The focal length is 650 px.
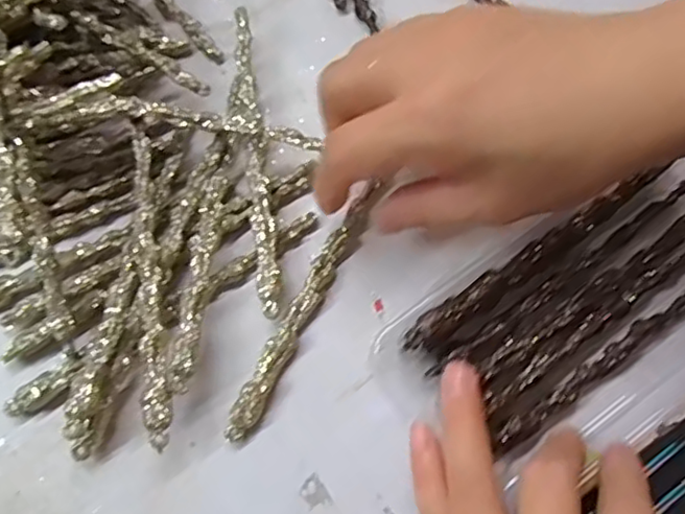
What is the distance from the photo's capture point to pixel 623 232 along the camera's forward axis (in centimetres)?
29.3

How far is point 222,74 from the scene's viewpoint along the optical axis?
33.3 centimetres

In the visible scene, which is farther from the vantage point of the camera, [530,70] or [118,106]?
[118,106]

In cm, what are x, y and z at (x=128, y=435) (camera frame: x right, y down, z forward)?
(-9.2, 7.7, 28.2)

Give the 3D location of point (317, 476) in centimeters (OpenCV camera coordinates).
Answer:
(-1.0, 9.2, 27.3)

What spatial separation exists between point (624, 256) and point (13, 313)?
274mm

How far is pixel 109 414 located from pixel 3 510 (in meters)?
0.057

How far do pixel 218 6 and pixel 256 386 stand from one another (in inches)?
7.87

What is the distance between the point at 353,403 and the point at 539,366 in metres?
0.080

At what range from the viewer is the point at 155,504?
0.271 m

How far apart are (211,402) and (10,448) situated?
0.087 meters

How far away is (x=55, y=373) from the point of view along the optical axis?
0.916ft

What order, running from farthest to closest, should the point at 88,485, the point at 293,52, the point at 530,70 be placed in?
the point at 293,52, the point at 88,485, the point at 530,70

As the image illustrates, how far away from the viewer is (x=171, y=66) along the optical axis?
0.308 metres

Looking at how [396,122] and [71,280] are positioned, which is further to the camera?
[71,280]

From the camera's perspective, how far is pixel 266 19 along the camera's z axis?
342mm

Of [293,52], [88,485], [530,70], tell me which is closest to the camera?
[530,70]

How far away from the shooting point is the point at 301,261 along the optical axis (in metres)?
0.304

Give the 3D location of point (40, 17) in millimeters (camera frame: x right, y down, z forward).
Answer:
(-126, -99, 271)

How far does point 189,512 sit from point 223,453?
0.026 meters

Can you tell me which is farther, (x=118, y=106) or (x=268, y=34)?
(x=268, y=34)

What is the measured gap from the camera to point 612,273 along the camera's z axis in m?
0.287

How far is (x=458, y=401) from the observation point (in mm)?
244
